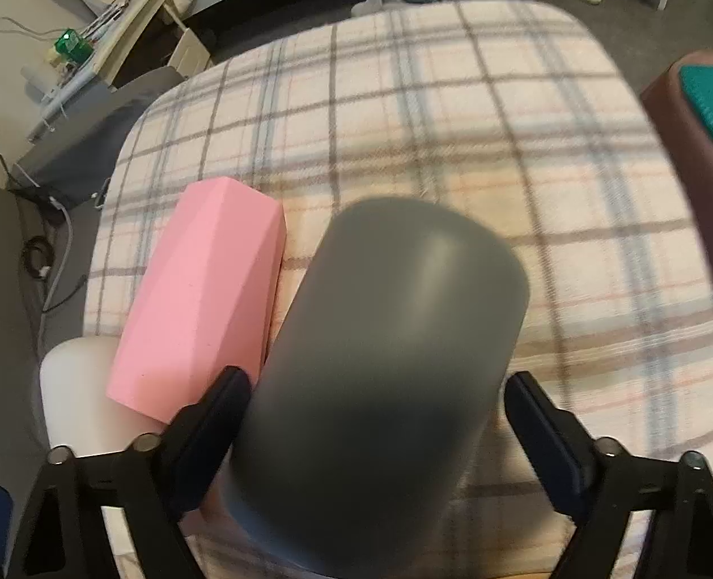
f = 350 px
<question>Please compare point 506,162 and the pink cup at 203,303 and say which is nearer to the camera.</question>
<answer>The pink cup at 203,303.</answer>
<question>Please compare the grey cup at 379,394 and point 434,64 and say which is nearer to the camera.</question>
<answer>The grey cup at 379,394.</answer>
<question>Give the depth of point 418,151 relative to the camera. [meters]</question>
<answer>0.163 meters.</answer>
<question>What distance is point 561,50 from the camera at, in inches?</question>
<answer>6.1 inches.</answer>
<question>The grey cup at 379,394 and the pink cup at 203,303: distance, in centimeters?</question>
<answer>7.0 centimeters.</answer>
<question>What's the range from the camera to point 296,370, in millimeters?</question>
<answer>93 millimeters.</answer>
